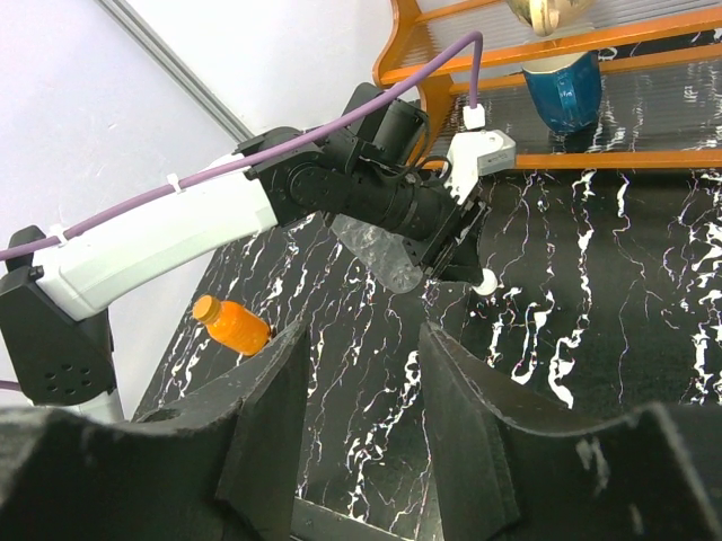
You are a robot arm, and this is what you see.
what depth is the surface at [214, 398] at
Answer in centimetres. Round it.
8 centimetres.
please estimate depth for the surface at [482, 401]
Answer in centimetres. Round it.
8 centimetres.
distance from camera to the surface at [632, 336] (centimetres)? Round it.
43 centimetres.
Say which is nearer to the lens: the surface at [216, 428] or the surface at [51, 390].
The surface at [216, 428].
How far is the surface at [632, 336] to the surface at [482, 401] (centimetres)? Round it.
43 centimetres.
